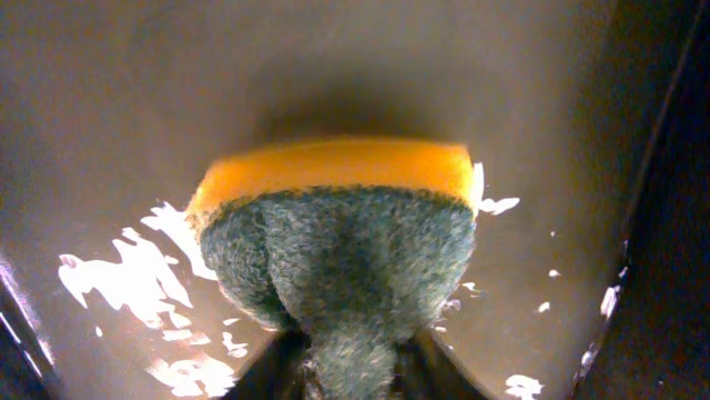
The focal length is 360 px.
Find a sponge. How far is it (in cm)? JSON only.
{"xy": [334, 221], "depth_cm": 6.4}
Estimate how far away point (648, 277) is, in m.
0.08
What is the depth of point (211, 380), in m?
0.12
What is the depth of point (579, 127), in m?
0.08
